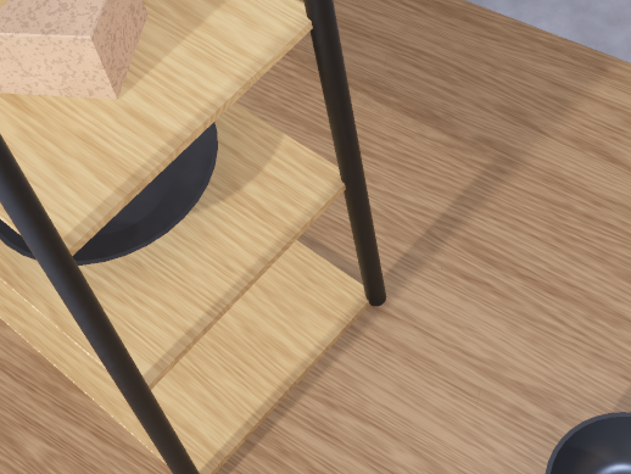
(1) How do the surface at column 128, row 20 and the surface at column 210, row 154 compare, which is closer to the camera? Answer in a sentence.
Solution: Looking at the surface at column 128, row 20 and the surface at column 210, row 154, the camera sits closer to the surface at column 128, row 20.
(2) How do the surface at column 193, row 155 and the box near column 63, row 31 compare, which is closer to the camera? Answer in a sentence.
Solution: Looking at the surface at column 193, row 155 and the box near column 63, row 31, the camera sits closer to the box near column 63, row 31.
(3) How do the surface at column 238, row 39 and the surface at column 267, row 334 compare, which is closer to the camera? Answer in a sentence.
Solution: Looking at the surface at column 238, row 39 and the surface at column 267, row 334, the camera sits closer to the surface at column 238, row 39.
